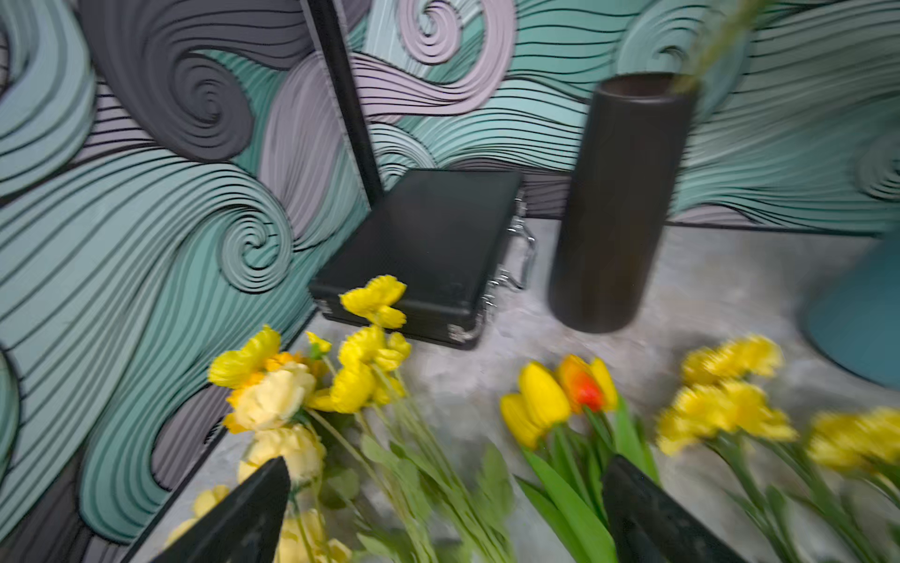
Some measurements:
How much does the wrist need to advance for the fingertips to be even with the tulips at column 544, row 404 (m)?
Answer:
About 0.113 meters.
how far is the tulips at column 544, row 404 off the gripper centerline, left or right (m)?
Answer:
0.076 meters to the right.
